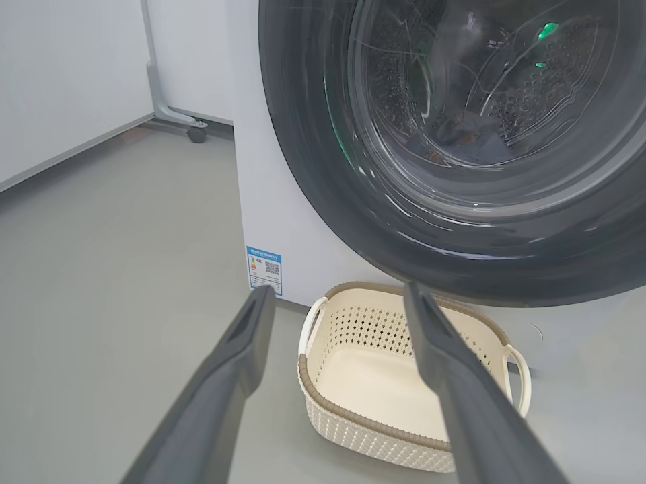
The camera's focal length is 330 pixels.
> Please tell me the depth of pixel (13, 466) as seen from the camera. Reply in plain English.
From the viewpoint of this photo, pixel (13, 466) is 335 mm away.
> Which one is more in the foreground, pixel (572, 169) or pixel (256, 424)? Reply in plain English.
In the depth comparison of pixel (572, 169) and pixel (256, 424), the closer one is pixel (572, 169).
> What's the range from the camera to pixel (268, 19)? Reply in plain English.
In this image, the depth of pixel (268, 19) is roughly 309 mm.
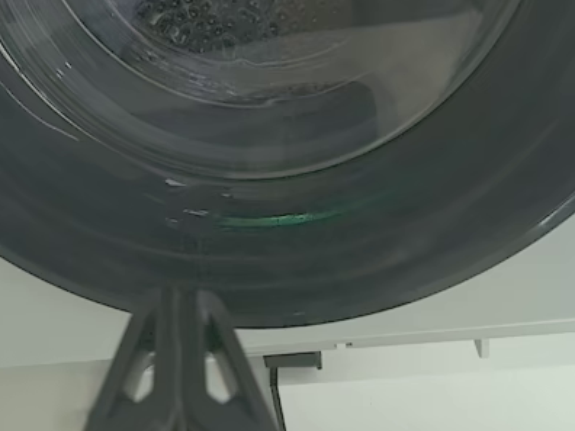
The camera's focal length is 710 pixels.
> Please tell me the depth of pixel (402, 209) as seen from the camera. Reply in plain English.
From the viewpoint of this photo, pixel (402, 209) is 391 mm away.
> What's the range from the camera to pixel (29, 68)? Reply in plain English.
In this image, the depth of pixel (29, 68) is roughly 363 mm.
